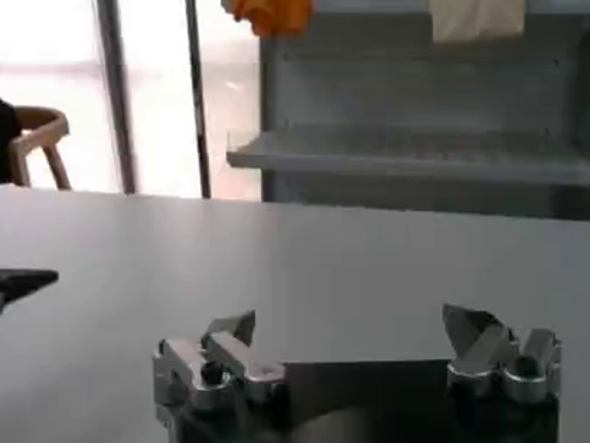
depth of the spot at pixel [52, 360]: 0.34 m
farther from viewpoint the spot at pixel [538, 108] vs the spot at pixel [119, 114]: the spot at pixel [119, 114]
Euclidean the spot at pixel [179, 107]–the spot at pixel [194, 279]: 1.56 m
